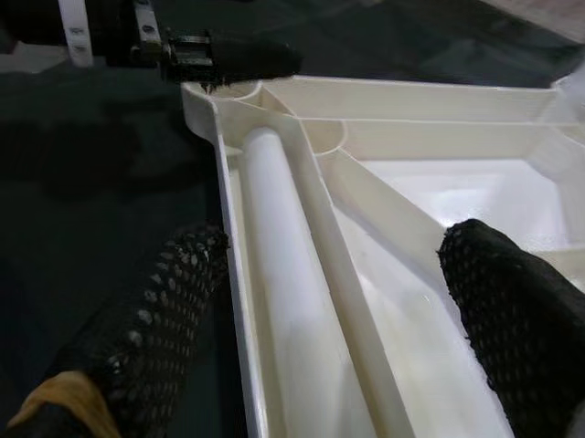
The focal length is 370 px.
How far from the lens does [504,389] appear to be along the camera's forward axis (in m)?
0.071

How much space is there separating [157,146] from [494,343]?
0.212 metres

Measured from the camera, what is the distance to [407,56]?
378 mm

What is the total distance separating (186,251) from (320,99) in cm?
19.2

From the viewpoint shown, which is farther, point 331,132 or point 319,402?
point 331,132

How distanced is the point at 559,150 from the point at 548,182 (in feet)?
0.088

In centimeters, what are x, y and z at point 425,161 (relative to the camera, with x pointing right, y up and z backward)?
(9.4, 3.7, -25.4)

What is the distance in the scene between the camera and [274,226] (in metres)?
0.163

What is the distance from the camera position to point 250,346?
13.4 cm

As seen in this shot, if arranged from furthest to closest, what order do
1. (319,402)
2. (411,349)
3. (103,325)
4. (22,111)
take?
1. (22,111)
2. (411,349)
3. (319,402)
4. (103,325)

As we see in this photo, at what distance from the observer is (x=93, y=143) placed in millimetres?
225

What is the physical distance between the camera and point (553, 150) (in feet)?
0.922

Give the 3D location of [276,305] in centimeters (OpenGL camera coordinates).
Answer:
(-0.5, -3.4, -14.0)

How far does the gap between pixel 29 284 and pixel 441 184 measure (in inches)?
9.20

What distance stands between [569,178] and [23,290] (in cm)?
34.6

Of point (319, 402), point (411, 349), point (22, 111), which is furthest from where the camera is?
point (22, 111)

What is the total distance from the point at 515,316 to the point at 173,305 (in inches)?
2.57

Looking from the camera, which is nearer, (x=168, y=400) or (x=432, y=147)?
(x=168, y=400)

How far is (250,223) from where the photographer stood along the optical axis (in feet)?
0.567

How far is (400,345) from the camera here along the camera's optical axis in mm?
168

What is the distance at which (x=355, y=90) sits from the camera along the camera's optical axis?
0.823ft

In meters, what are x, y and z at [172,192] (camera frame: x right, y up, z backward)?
(-0.066, 0.013, -0.208)

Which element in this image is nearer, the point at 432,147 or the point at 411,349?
the point at 411,349
